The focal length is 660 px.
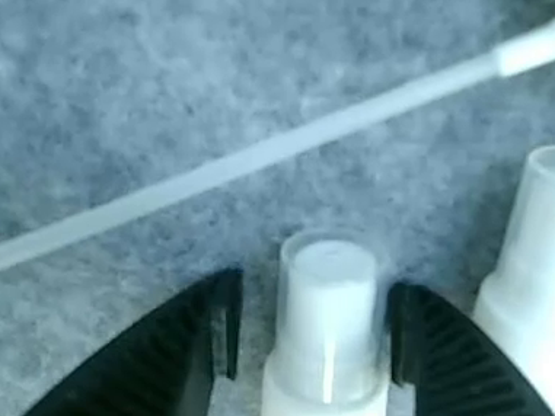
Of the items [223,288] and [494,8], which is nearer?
[494,8]

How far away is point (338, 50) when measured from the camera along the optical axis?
8.9 centimetres

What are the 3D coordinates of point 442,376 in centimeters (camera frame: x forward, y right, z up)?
(9.5, 2.3, -2.4)

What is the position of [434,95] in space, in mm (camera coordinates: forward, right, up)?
(91, 22, 16)

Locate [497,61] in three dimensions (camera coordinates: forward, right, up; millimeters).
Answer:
(88, 30, 20)

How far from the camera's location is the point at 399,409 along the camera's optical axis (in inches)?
5.07

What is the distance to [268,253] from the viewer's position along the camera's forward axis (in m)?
0.108

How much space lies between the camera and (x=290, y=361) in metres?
0.109

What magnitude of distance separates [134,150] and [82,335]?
0.132 feet

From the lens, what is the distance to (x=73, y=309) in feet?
0.384

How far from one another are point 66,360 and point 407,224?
0.068 m

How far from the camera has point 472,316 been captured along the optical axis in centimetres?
11.3

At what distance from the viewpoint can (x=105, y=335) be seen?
0.120 metres

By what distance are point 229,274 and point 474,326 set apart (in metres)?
0.040

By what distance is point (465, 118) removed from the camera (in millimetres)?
93

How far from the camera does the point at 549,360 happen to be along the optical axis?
10.2cm

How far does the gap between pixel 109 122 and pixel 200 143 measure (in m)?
0.014

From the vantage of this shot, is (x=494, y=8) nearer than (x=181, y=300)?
Yes

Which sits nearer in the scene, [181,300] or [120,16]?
[120,16]

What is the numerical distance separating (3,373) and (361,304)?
7.0 centimetres
